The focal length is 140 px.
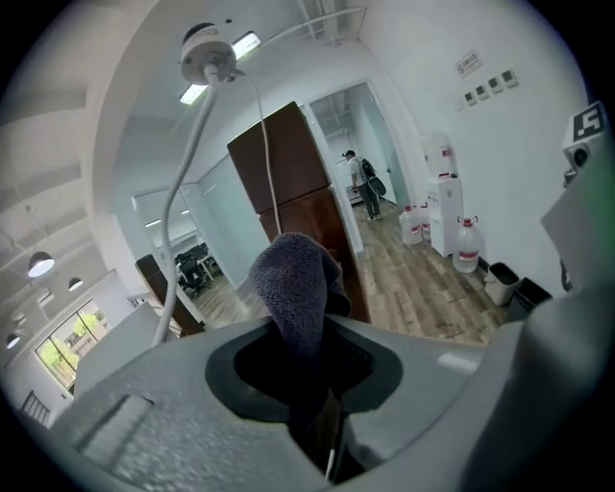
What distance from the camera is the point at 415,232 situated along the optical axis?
6.021 ft

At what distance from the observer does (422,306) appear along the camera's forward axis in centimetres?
104.7

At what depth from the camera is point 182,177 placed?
147 millimetres

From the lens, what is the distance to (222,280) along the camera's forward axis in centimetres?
375.5

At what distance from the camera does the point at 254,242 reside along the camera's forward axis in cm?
273.6

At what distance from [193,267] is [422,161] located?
5.448m

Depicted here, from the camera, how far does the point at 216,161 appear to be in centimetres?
220.2

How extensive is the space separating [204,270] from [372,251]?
4.845 meters

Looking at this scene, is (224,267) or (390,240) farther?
(224,267)

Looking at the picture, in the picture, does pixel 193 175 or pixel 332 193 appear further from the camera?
pixel 193 175

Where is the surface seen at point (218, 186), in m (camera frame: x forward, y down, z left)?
(2.434, -1.102, 1.657)

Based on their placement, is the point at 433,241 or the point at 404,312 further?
the point at 433,241

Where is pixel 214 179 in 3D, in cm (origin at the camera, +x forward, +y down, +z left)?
(238.8, -125.3, 173.5)

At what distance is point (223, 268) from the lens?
2.719m

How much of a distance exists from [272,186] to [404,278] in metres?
1.760

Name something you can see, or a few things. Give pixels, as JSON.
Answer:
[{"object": "cloth", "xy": [298, 283]}]

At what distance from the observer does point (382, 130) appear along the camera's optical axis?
1.938m

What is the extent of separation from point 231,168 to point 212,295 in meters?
2.885
